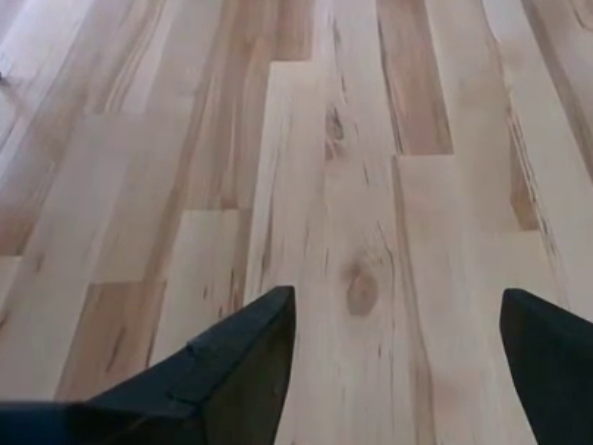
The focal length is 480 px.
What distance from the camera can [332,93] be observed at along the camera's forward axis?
0.36 m

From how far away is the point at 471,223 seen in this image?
27.9cm

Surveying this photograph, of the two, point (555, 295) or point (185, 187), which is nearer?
point (555, 295)

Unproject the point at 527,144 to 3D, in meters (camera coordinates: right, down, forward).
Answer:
(0.160, -0.054, 0.310)

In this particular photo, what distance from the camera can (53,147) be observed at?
349 mm

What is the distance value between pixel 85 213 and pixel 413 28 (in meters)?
0.29

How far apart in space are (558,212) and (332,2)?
0.27 m

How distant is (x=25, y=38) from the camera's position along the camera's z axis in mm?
426

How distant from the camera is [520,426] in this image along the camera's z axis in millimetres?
213

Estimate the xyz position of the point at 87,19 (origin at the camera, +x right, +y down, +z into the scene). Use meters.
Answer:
(-0.176, -0.173, 0.435)

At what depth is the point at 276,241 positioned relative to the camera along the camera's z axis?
0.29m

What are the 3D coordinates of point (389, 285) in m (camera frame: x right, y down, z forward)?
(0.053, 0.035, 0.262)

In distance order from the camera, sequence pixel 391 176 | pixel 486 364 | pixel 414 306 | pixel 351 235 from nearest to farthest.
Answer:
pixel 486 364
pixel 414 306
pixel 351 235
pixel 391 176

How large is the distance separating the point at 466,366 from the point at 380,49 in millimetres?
262

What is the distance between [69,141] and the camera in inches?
13.84

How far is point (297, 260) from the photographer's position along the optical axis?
27.9 cm

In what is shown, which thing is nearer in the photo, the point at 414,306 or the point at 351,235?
the point at 414,306

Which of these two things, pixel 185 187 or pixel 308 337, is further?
pixel 185 187

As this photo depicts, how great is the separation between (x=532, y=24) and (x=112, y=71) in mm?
347

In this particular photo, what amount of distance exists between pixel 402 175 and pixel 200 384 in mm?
261

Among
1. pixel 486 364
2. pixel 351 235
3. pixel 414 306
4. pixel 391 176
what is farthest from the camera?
pixel 391 176

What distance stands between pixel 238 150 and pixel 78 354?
0.15 metres

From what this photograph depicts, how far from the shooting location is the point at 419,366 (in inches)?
9.27
